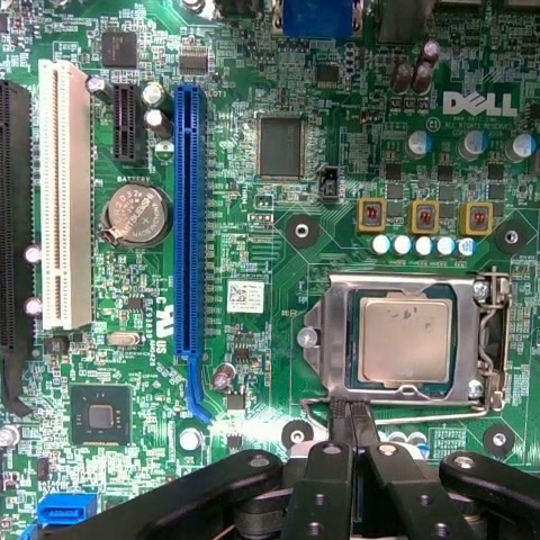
(1) Which side of the coin battery @ (133,215), left or right from the camera's view, is farther from the cpu for a hand to reach in?
Solution: left
(2) Does moving the coin battery @ (133,215) a short way to the left in the image take it farther from the cpu?
Solution: yes
(3) With a gradient filter shading the lower part of the frame, which of the cpu or the coin battery @ (133,215) receives heavier shading?
Solution: the cpu
(4) Scanning the photo bottom row first and moving up, which gets encountered earlier, the cpu or the coin battery @ (133,215)?
Solution: the cpu
